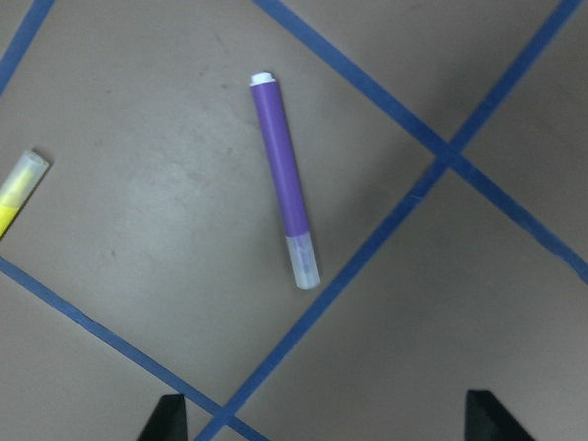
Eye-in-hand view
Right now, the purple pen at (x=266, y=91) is 172 mm from the gripper tips.
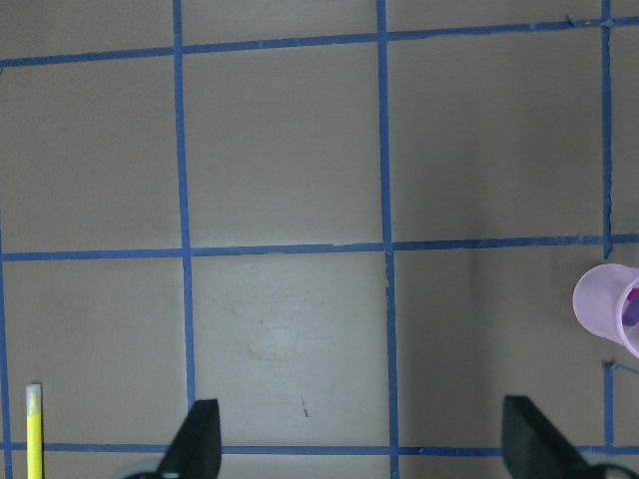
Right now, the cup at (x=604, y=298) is 389 mm from the gripper tips.
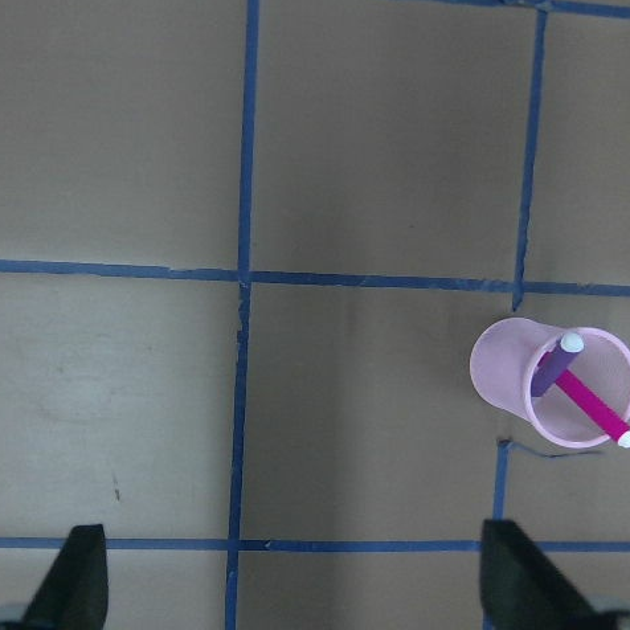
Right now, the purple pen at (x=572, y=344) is 351 mm from the gripper tips.
